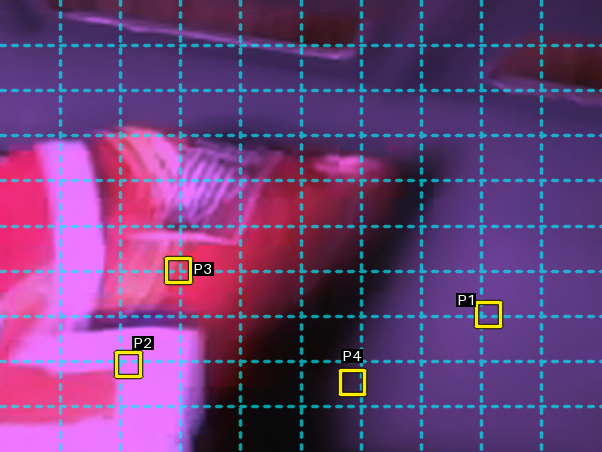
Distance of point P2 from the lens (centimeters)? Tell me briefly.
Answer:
It's about 7.8 centimeters away.
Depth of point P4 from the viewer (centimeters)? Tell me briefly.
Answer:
Somewhere near 10.1 centimeters.
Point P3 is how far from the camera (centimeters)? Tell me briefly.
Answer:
Depth: 8.1 centimeters.
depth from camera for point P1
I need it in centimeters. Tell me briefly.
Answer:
Depth: 10.2 centimeters.
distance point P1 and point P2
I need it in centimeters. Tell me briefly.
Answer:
Estimated: 4.0 centimeters.
